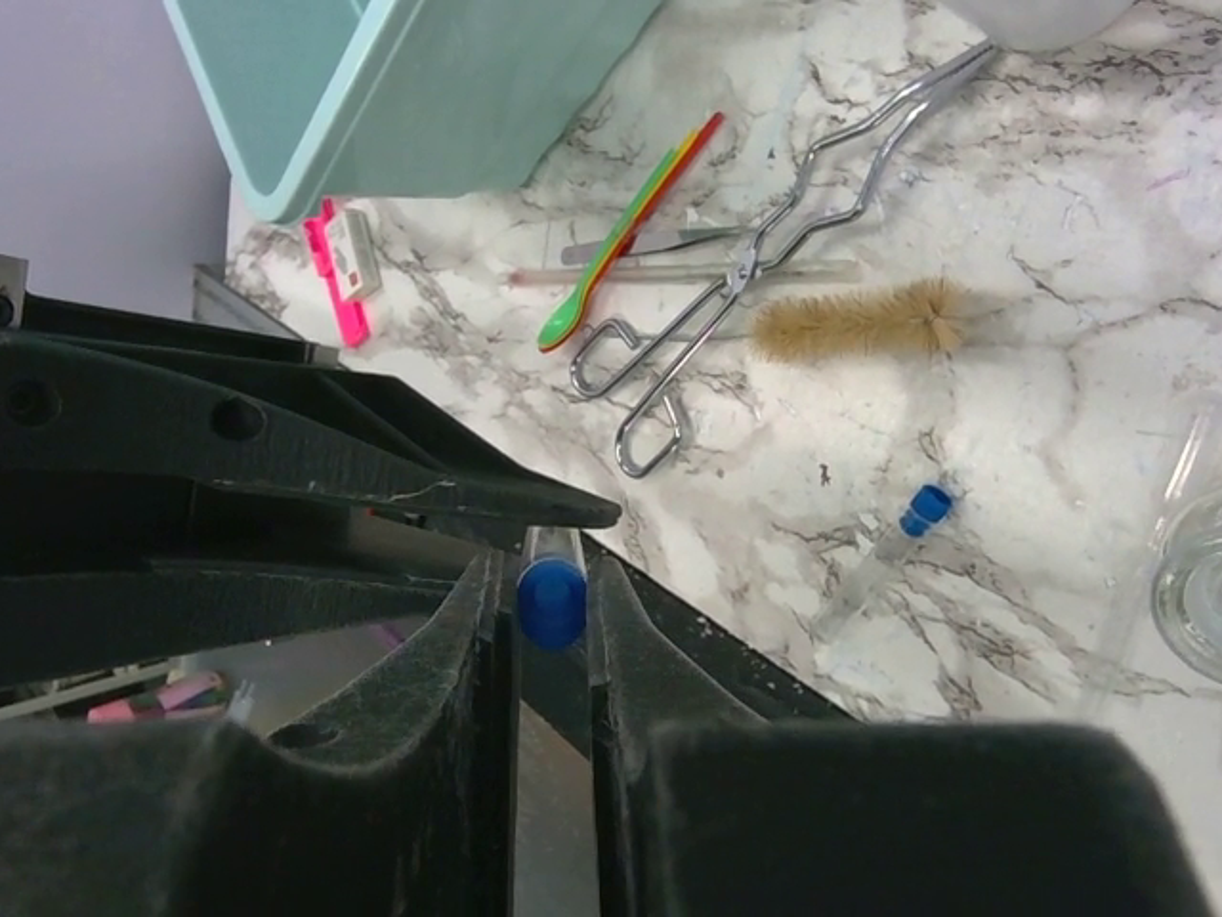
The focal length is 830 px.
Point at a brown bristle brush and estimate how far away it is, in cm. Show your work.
Location: (898, 319)
Opposite edges: (750, 328), (960, 315)
Apparent size = √((960 - 750)² + (328 - 315)²) = 210 px
Actual size ≈ 8.6 cm
Distance from the camera = focal length × actual size / apparent size = 830 × 8.6 / 210 = 34.0 cm
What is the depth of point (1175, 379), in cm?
25.9
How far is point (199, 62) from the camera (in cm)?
38.0
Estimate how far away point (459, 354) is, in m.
0.509
